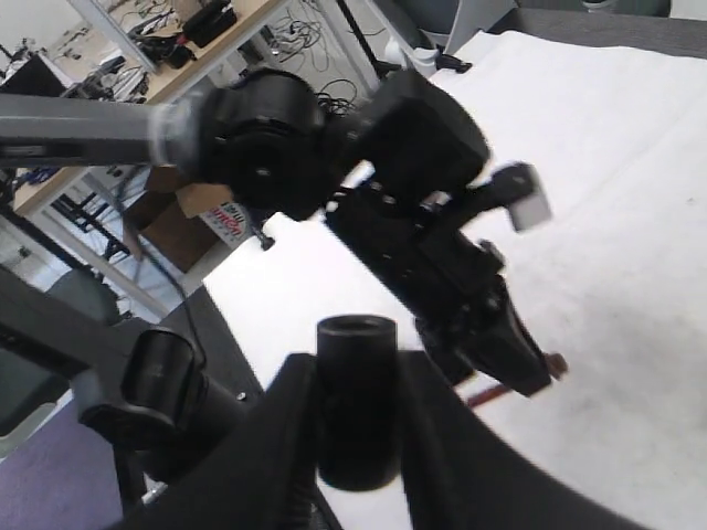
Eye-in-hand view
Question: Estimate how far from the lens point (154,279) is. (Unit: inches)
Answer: ~99.4 inches.

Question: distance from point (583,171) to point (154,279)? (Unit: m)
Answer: ~2.290 meters.

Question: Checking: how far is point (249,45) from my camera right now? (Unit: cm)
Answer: ~342.6 centimeters.

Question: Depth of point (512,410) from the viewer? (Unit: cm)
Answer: ~44.8 centimeters.

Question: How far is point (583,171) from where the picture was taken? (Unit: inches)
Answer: ~22.8 inches.

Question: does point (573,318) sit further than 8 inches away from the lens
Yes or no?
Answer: Yes.

